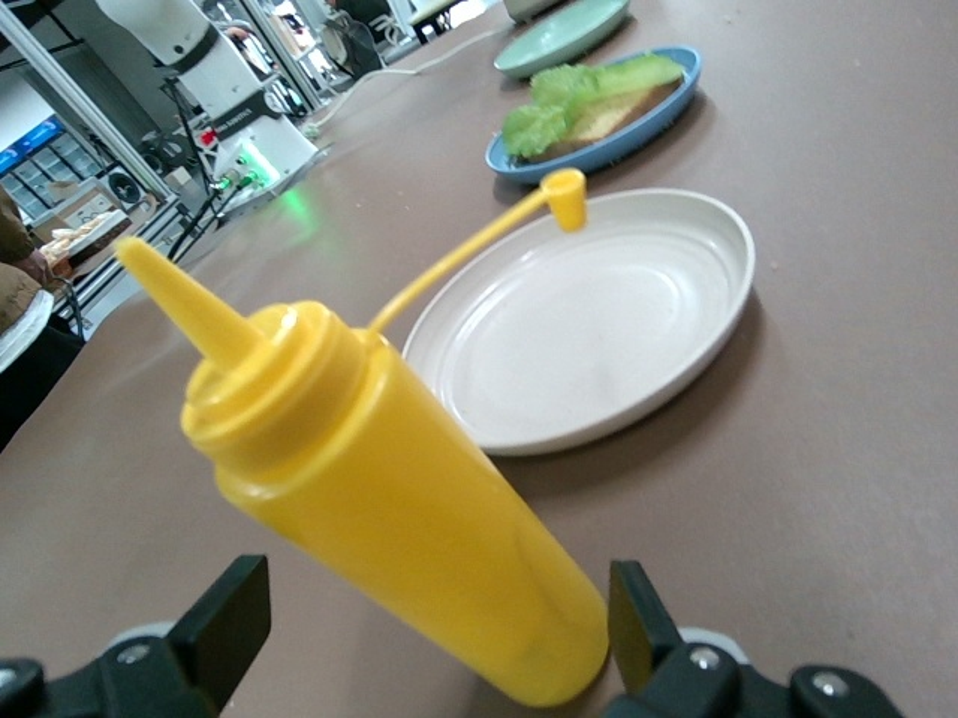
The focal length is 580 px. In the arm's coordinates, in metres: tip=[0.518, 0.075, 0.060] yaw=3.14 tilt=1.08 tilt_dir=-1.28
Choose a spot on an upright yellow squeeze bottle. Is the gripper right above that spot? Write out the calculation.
Upright yellow squeeze bottle: pixel (389, 495)
Going straight down, the gripper lands at: (444, 572)
Gap right in the image ≈ 0.021 m (measured parallel to the ground, though from here the point appears left of the landing spot)
Gap up in the image ≈ -0.017 m (measured parallel to the ground, though from here the point appears above the landing spot)
Image right, in the arm's axes = (cos(yaw), sin(yaw)) = (cos(3.14), sin(3.14)) = (-1.000, 0.002)
Image up, in the arm's axes = (-sin(yaw), cos(yaw)) = (-0.002, -1.000)
Move = gap right · image right + gap up · image up = 0.021 · (-1.000, 0.002) + (-0.017) · (-0.002, -1.000) = (-0.021, 0.017) m
New position = tip + move = (0.518, 0.075) + (-0.021, 0.017) = (0.497, 0.092) m
Distance to move = √((-0.021)² + 0.017²) = 0.027 m
Lined up (within 0.02 m)? 0.027 ≥ 0.02, so no
